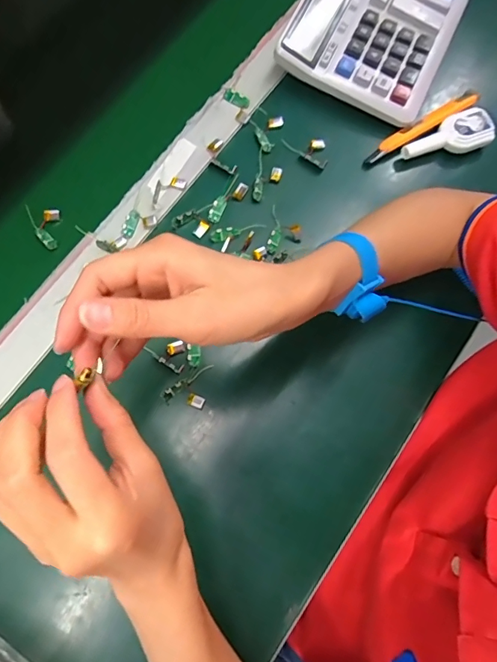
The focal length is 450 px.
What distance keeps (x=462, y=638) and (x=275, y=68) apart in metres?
0.486

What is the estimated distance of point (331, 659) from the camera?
1.261ft

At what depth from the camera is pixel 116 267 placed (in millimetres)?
232

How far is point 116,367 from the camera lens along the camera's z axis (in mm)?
250

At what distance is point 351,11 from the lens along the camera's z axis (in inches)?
19.09

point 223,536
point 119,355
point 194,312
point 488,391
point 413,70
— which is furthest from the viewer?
point 413,70

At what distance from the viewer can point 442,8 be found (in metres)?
0.498

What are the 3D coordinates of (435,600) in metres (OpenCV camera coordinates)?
(0.117, 0.171, 0.292)

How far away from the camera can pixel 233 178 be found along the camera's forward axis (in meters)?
0.455

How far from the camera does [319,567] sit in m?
0.370

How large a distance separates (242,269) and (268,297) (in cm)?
2.1

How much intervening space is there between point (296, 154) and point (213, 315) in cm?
30.1

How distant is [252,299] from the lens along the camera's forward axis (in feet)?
0.784

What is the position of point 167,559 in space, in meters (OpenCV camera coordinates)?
(-0.044, 0.123, 0.236)

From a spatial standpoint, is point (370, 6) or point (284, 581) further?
point (370, 6)

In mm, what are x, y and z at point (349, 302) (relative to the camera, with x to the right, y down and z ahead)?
(66, -19, 313)

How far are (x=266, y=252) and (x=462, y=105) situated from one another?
249 millimetres

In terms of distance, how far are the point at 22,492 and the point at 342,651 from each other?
1.074 feet

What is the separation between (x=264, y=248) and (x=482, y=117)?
25.0 centimetres

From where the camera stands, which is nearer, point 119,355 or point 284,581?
point 119,355

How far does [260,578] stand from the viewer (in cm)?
36.3

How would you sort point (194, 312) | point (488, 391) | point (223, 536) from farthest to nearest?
1. point (223, 536)
2. point (488, 391)
3. point (194, 312)

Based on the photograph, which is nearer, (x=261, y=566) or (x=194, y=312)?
(x=194, y=312)
